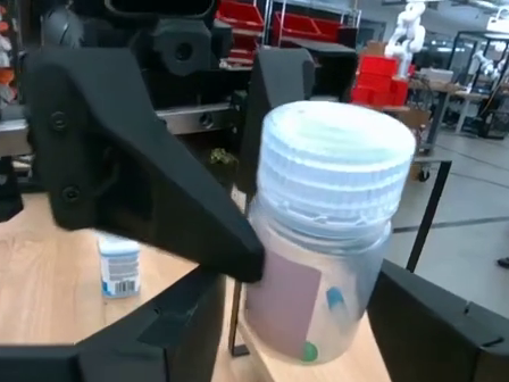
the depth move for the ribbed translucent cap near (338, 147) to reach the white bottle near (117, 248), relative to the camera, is farther
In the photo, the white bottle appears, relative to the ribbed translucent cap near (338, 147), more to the left.
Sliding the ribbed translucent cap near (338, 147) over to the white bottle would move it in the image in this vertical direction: down.
